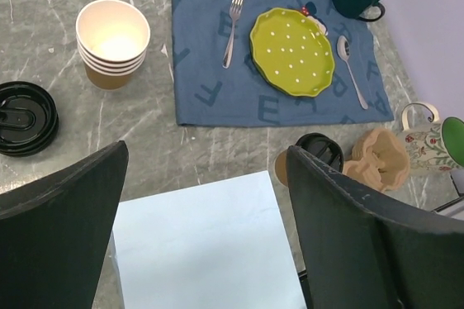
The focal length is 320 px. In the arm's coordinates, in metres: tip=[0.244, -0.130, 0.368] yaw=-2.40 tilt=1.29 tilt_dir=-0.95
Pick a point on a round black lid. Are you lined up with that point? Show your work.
Round black lid: pixel (15, 116)
Where the gripper would land if lowered straight down: (128, 202)
Gap right in the picture ≈ -0.142 m
Gap up in the picture ≈ 0.102 m
Picture right, in the arm's axes = (cos(yaw), sin(yaw)) = (cos(-2.40), sin(-2.40)) = (-0.737, -0.675)
Picture up, in the arm's axes = (-sin(yaw), cos(yaw)) = (0.675, -0.737)
Move = gap right · picture right + gap up · picture up = -0.142 · (-0.737, -0.675) + 0.102 · (0.675, -0.737) = (0.174, 0.021) m
Goal = tip + move = (0.244, -0.130) + (0.174, 0.021) = (0.418, -0.109) m
Distance to move = √(0.174² + 0.021²) = 0.175 m
Lined up (within 0.02 m)? 0.175 ≥ 0.02, so no
